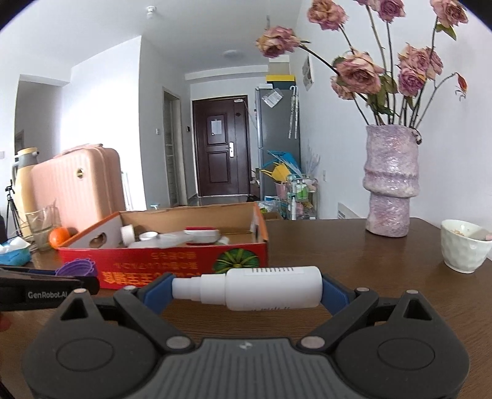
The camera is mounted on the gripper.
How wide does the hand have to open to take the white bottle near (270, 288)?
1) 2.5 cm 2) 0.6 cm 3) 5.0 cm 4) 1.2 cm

1

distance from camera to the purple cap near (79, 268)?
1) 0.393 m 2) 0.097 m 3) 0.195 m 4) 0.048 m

3

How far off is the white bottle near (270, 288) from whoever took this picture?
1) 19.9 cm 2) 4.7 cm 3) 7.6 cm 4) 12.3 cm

4

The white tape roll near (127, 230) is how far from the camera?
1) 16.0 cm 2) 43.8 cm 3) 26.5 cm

2

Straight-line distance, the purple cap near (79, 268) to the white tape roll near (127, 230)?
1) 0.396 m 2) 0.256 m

2

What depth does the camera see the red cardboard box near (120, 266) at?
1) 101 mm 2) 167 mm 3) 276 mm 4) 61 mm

3

